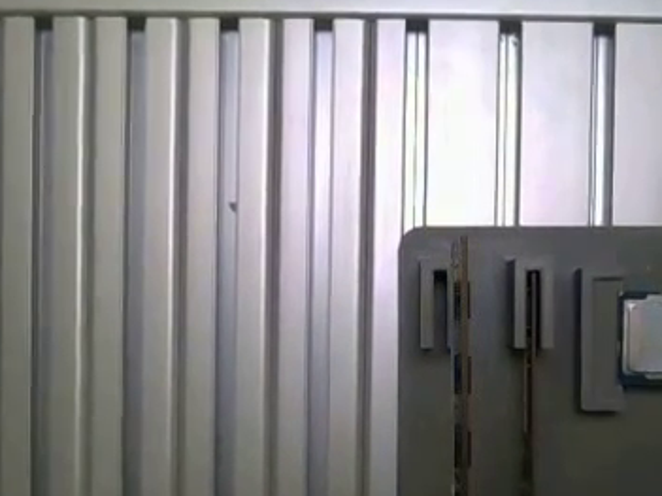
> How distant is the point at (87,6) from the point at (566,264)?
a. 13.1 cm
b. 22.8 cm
b
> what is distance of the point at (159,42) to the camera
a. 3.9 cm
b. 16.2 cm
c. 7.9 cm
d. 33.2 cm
d
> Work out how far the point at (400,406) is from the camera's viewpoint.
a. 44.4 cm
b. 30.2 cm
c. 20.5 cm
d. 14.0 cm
b
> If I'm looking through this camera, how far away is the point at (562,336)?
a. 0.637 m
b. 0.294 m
b
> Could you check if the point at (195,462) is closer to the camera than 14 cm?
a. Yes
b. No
b
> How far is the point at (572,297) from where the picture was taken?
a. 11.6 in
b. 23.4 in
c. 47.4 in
a
